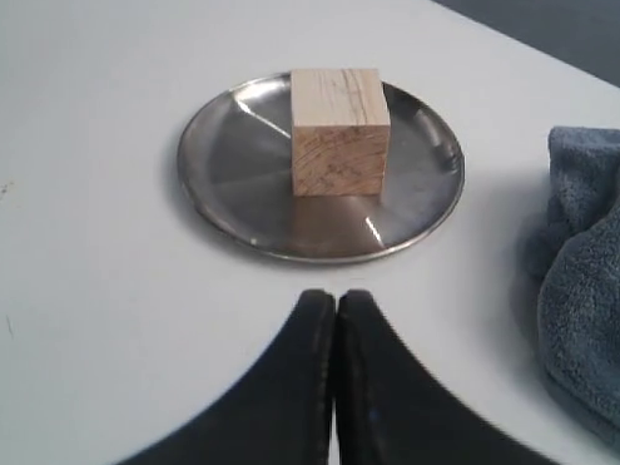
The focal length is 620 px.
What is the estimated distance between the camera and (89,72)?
667 millimetres

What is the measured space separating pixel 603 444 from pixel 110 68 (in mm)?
579

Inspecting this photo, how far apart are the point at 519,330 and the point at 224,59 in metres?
0.435

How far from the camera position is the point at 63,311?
1.517 ft

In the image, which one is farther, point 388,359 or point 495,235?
point 495,235

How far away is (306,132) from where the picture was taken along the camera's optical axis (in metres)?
0.495

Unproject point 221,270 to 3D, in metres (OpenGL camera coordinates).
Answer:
(-0.070, -0.029, -0.491)

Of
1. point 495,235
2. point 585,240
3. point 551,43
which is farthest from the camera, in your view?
point 551,43

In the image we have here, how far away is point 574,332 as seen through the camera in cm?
40.4

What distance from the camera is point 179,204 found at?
0.538 meters

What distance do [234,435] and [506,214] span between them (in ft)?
1.657

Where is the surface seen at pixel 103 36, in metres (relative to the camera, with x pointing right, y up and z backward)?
(-0.239, 0.227, -0.714)

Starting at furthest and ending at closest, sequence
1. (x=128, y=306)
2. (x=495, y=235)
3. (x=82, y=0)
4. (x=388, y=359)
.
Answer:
(x=82, y=0) → (x=495, y=235) → (x=128, y=306) → (x=388, y=359)

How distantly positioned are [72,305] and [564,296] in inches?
13.64

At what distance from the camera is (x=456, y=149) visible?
0.575 m

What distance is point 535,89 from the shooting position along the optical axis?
673 mm

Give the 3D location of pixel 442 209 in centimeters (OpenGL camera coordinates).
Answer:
(11.5, 2.0, -53.0)

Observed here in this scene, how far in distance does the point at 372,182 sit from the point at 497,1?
0.868m

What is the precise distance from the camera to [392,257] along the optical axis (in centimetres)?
50.5

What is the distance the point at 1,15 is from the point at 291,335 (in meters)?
0.779

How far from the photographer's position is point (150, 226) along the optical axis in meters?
0.521

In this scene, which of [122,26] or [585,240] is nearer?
[585,240]
